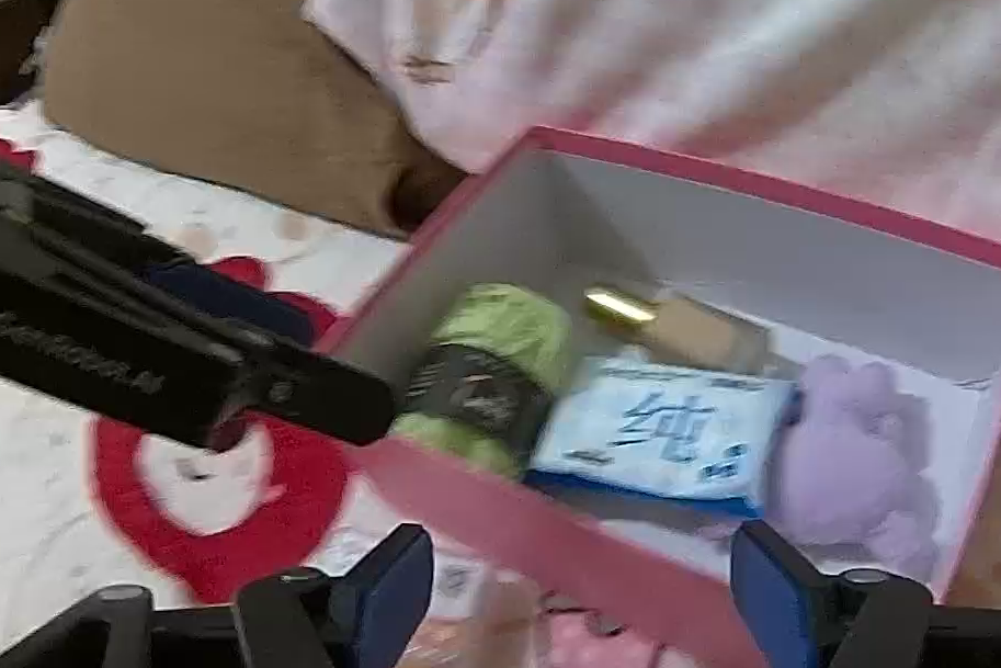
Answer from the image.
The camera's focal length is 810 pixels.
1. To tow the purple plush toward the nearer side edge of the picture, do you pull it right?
Yes
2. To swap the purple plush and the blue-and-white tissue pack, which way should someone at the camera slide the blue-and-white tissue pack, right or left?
Right
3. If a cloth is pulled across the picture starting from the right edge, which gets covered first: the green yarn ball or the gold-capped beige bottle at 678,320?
The gold-capped beige bottle
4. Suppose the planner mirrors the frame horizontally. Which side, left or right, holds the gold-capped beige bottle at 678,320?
Left
